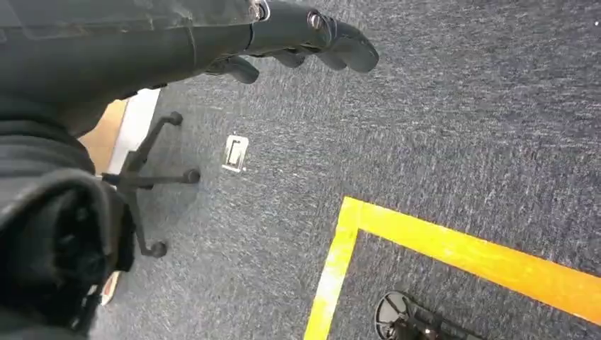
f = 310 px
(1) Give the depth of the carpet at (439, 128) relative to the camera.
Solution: 55.6 centimeters
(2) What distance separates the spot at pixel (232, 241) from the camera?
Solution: 93.1 centimeters
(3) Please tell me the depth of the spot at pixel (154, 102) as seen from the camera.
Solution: 153.6 centimeters
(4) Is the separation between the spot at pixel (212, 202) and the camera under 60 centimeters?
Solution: no
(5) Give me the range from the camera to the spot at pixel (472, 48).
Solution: 53.8 centimeters
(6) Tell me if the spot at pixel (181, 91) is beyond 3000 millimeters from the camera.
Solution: no
